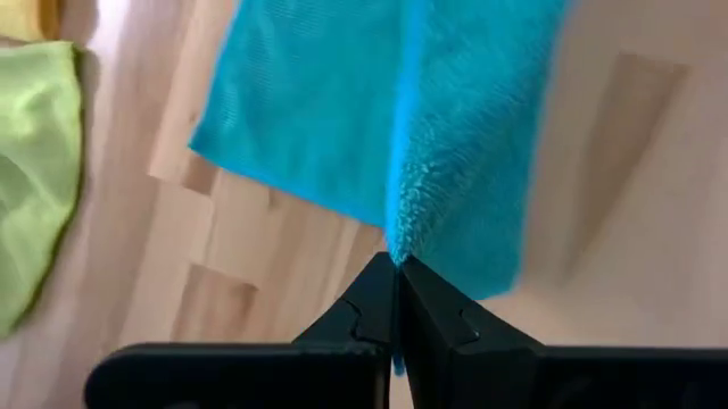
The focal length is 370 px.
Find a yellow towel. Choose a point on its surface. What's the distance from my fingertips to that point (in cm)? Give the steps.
Where the fingertips would meet: pixel (401, 272), depth ≈ 11.0 cm
Yellow towel: pixel (39, 81), depth ≈ 22.7 cm
Forward = object depth − fingertip depth = 22.7 − 11.0 = 11.7 cm
Right of the fingertips ≈ -21.5 cm
Down from the fingertips ≈ -9.8 cm
Total distance = √(forward² + right² + down²) = √(11.7² + (-21.5)² + (-9.8)²) = 26.4 cm
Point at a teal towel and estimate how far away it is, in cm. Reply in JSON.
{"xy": [375, 101], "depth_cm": 19.8}
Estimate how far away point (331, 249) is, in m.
0.207
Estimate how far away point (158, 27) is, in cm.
22.4
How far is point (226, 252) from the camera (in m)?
0.216
